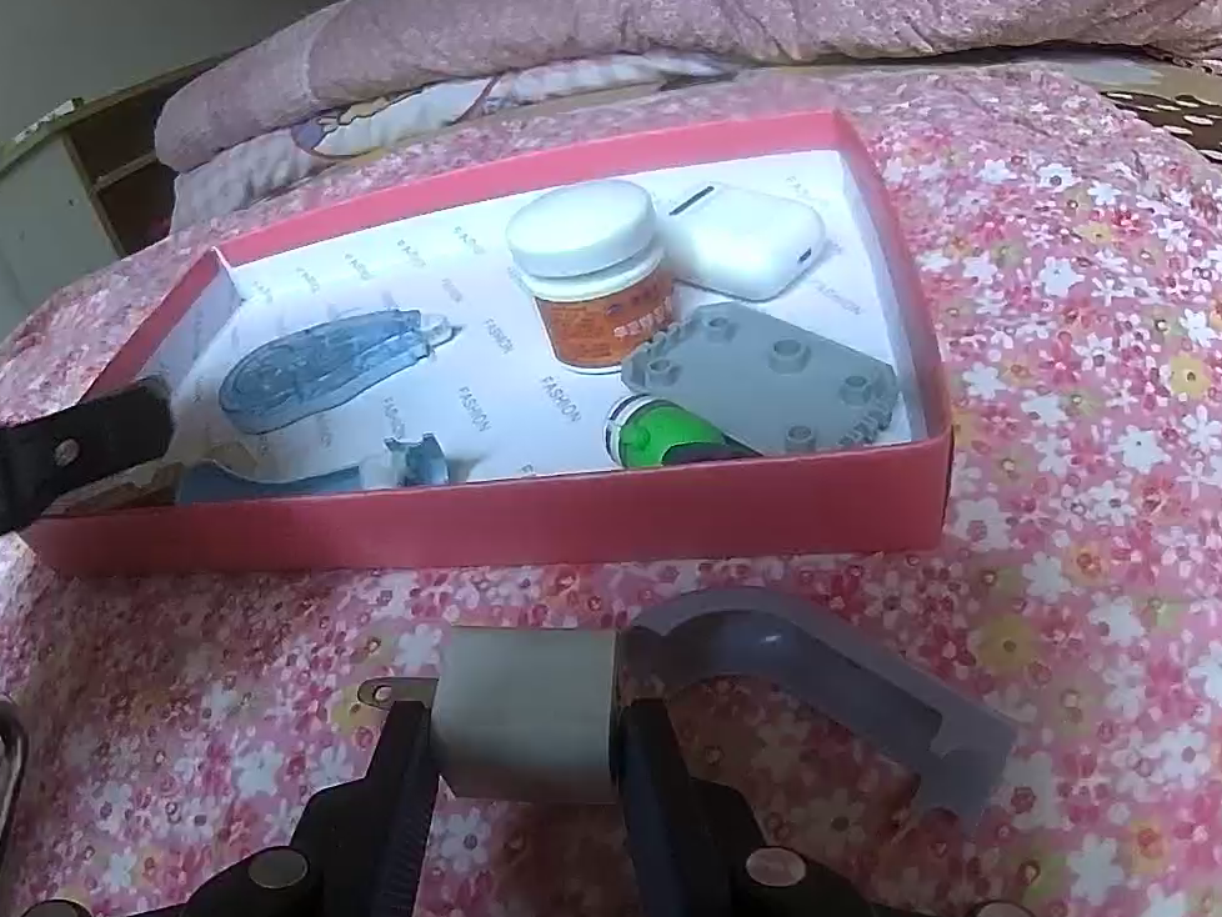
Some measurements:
Range to the white jar? (in centimeters) Roughly is fine. Answer: 19 centimeters
width check, the white jar vs 1.6 centimeters: is it wider Answer: Yes
I want to know how far the red shallow box is from the camera. (in centimeters) Roughly is fine. Answer: 14 centimeters
How much distance lies between the white jar near (582, 247) and the red shallow box near (860, 501), point to point? (in centimeters) Roughly is fine. Answer: 10 centimeters
